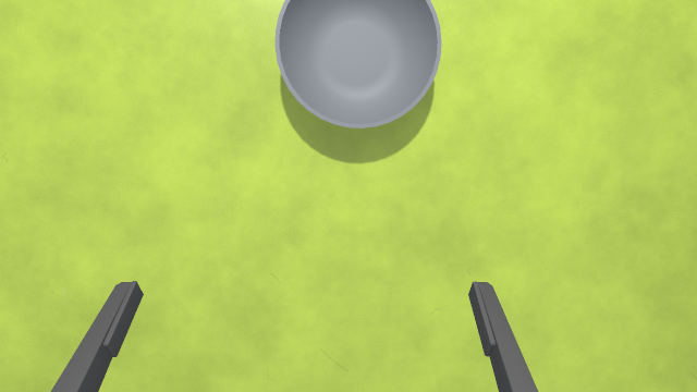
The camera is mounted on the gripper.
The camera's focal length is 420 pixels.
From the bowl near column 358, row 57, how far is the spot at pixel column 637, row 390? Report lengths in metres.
roughly 0.374 m
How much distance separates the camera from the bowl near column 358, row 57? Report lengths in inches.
roughly 12.8 in
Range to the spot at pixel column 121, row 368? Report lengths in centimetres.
roughly 34.1 cm
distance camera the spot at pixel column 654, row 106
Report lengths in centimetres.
roughly 34.4 cm
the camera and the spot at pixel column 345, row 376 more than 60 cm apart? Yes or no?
no
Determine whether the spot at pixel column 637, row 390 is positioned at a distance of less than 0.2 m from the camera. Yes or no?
no
